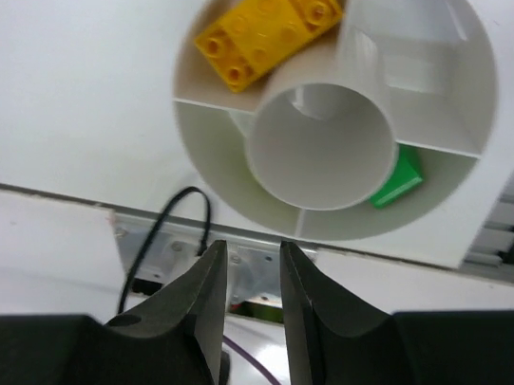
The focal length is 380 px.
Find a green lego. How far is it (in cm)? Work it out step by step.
Location: (406, 178)
Edge pixels: (389, 203), (416, 152)
Apparent size = sqrt((416 - 389)^2 + (203 - 152)^2) = 58 px
Physical size ≈ 3.4 cm
Depth = focal length * physical size / apparent size = 380 * 3.4 / 58 = 22.3 cm
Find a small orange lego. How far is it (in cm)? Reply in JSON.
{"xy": [294, 8], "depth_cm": 16.1}
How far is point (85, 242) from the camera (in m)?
0.406
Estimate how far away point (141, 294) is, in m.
0.401
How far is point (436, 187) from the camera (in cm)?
19.5
